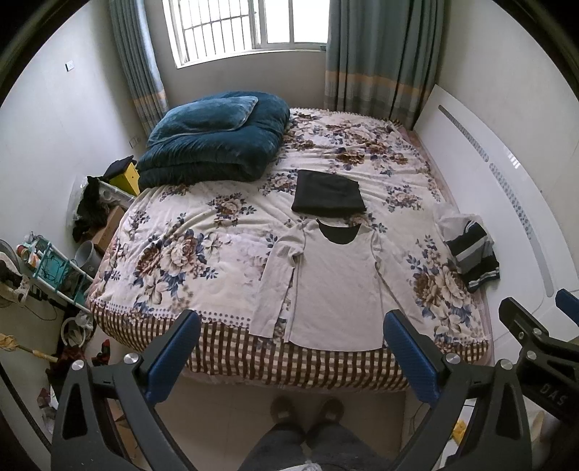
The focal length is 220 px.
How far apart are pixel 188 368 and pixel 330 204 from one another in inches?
32.37

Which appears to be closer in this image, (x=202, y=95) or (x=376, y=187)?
(x=376, y=187)

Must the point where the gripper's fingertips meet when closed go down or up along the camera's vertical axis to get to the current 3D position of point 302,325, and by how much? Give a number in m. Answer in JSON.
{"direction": "down", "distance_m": 0.212}

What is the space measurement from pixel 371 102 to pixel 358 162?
31.91 inches

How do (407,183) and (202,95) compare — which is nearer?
(407,183)

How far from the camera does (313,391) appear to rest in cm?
60.7

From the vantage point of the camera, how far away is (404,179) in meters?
1.010

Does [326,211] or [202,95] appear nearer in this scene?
[326,211]

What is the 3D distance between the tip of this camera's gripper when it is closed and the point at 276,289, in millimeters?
604

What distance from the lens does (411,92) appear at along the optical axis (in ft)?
3.983

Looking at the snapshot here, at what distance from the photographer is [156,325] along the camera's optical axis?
24.59 inches

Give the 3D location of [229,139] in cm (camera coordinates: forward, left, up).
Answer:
(87.9, 28.0, 46.6)

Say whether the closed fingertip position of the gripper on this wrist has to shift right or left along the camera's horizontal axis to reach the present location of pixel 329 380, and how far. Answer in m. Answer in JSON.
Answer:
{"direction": "right", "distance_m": 0.112}

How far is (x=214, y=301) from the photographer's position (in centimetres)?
70.0

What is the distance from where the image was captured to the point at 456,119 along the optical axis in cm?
90.8

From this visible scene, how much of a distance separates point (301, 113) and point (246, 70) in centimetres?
64.2

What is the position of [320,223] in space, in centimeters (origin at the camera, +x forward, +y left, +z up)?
(87.5, -11.1, 8.7)

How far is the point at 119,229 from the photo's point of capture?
88.3 cm

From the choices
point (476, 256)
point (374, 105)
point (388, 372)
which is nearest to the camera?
point (388, 372)

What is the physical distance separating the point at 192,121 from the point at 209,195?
457mm

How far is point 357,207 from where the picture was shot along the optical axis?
87.2cm

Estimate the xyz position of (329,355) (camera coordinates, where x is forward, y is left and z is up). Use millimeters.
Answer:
(606, -110, -330)

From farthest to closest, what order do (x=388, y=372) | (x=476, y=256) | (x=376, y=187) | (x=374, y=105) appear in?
1. (x=374, y=105)
2. (x=376, y=187)
3. (x=476, y=256)
4. (x=388, y=372)

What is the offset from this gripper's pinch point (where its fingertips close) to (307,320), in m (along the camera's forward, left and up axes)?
(0.536, -0.046, -0.200)

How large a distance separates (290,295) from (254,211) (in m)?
0.382

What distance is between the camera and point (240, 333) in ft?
2.111

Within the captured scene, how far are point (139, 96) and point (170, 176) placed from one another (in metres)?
1.260
